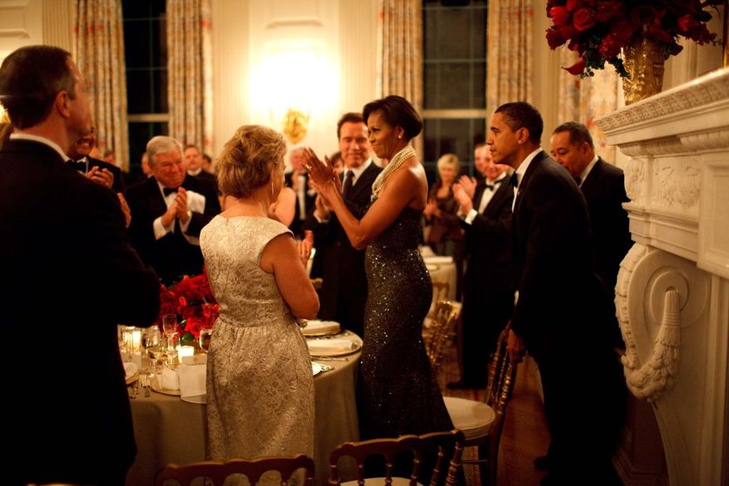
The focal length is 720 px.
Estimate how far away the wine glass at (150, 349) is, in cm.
266.6
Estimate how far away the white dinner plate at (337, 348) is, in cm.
290.8
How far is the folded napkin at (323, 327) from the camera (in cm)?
329.0
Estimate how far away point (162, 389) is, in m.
2.416
